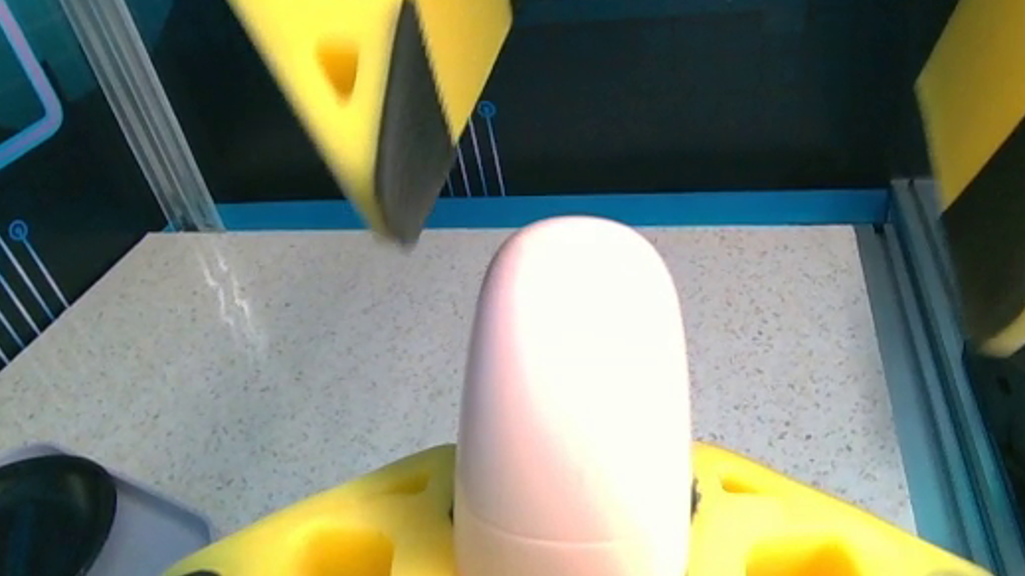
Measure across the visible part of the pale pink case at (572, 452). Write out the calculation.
Actual span ~ 1.9 cm
Opposite edges: (458, 452), (691, 452)
Span in pixels = 691 - 458 = 233 px
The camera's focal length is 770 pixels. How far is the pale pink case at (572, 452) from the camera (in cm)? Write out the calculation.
Depth = focal length * actual span / span in pixels = 770 * 1.9 / 233 = 6.3 cm
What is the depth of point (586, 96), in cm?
70.4
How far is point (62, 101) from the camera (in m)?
0.712
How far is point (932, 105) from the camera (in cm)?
11.0
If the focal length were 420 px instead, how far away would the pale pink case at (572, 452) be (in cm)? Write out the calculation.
Depth = focal length * actual span / span in pixels = 420 * 1.9 / 233 = 3.4 cm
